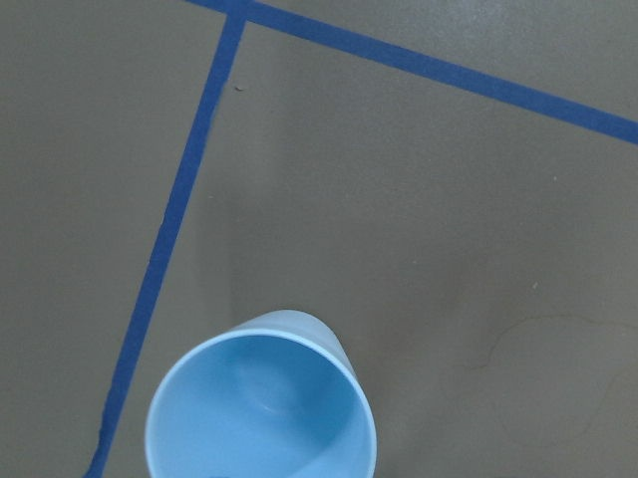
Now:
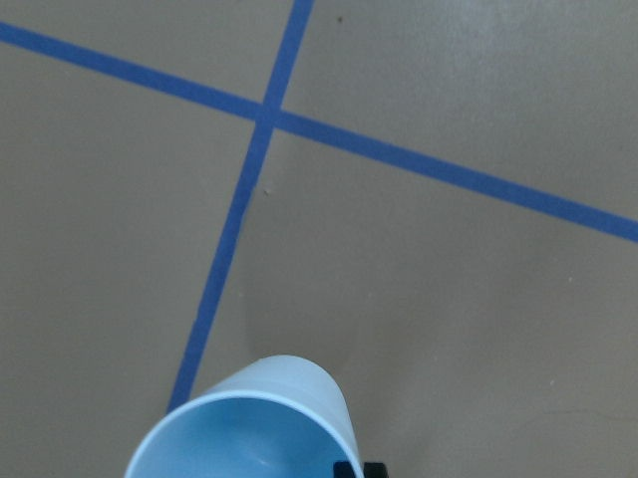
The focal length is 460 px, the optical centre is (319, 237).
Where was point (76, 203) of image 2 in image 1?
[35, 101]
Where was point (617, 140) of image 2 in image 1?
[601, 34]
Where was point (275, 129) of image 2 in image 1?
[247, 22]
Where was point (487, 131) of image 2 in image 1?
[469, 24]
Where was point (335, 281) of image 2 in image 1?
[310, 182]
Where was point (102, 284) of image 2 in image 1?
[62, 187]
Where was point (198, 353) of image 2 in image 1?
[165, 260]
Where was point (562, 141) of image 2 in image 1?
[546, 35]
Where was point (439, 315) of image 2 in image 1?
[418, 217]
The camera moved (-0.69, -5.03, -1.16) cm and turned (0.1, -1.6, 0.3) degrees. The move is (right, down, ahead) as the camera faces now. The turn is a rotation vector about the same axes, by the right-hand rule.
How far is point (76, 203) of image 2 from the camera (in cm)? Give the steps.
Same point in image 1: (35, 101)
Lens distortion: small
Corrected for the turn = (35, 101) rotated by (-0.1, 1.6, -0.3) degrees = (52, 106)
Parallax in y = 106 − 203 = -97 px
Pixels from centre = 106 − 237 = -131 px
Depth = (focal length × move down − pixels from centre × move ahead) ÷ parallax = (460 × (-5.03) − (-131) × (-1.16)) ÷ (-97) = (-2313.8 − 151.96) ÷ (-97) = -2465.76 ÷ (-97) = 25.4 cm
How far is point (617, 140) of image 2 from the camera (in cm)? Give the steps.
Same point in image 1: (601, 34)
Lens distortion: small
Corrected for the turn = (601, 34) rotated by (-0.1, 1.6, -0.3) degrees = (618, 30)
Parallax in y = 30 − 140 = -110 px
Pixels from centre = 30 − 237 = -207 px
Depth = (focal length × move down − pixels from centre × move ahead) ÷ parallax = (460 × (-5.03) − (-207) × (-1.16)) ÷ (-110) = (-2313.8 − 240.12) ÷ (-110) = -2553.92 ÷ (-110) = 23.2 cm
